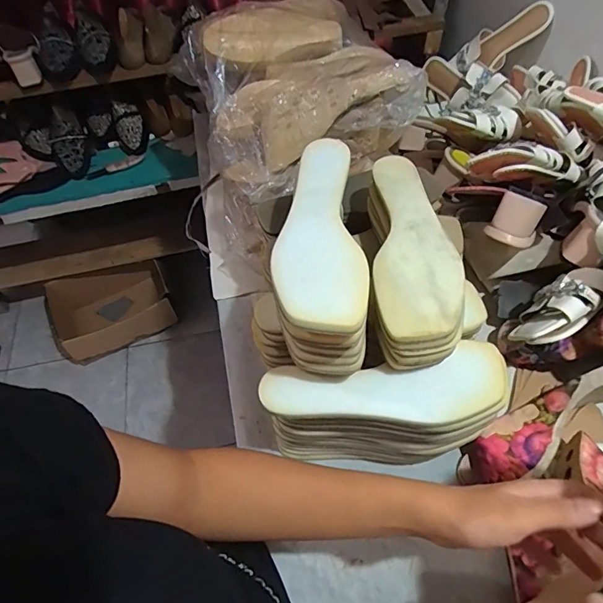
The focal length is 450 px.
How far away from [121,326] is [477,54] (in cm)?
123.9

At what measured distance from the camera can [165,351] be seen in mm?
1601

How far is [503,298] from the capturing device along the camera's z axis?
0.66m

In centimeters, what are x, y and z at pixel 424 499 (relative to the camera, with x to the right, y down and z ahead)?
(9.1, 14.6, 33.4)

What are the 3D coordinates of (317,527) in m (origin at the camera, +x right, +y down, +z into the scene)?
(0.013, 0.177, 0.353)

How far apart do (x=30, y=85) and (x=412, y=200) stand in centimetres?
101.1

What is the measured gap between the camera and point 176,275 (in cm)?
159.7

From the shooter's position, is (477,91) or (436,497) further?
(477,91)

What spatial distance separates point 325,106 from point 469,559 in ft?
1.87

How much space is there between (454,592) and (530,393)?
0.867 feet

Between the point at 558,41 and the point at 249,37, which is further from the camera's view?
the point at 558,41

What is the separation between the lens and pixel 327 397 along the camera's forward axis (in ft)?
1.46

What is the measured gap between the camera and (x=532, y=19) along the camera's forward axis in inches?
34.23

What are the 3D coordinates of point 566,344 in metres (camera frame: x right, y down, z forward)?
(0.331, 0.054, 0.566)

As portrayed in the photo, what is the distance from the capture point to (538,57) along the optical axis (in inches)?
35.48

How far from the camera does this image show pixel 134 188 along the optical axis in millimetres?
1135

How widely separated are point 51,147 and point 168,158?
0.29m

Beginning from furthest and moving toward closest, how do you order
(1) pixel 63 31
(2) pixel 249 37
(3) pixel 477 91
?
(1) pixel 63 31 → (3) pixel 477 91 → (2) pixel 249 37

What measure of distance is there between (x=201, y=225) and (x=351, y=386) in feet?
1.69

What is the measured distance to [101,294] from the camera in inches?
67.04

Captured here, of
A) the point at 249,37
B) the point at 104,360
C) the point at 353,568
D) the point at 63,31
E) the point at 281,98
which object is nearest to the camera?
the point at 353,568

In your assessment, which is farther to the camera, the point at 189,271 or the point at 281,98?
the point at 189,271

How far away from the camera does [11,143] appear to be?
1.23m
